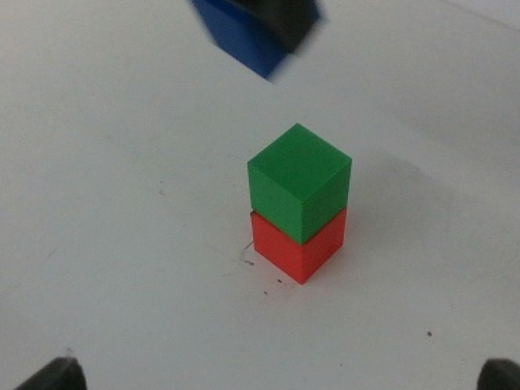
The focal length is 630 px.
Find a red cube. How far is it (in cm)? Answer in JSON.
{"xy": [297, 259], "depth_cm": 46.1}
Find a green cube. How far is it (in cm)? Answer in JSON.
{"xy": [301, 169], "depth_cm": 41.5}
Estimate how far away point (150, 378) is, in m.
0.447
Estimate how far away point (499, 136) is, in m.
0.569
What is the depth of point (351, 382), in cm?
43.8
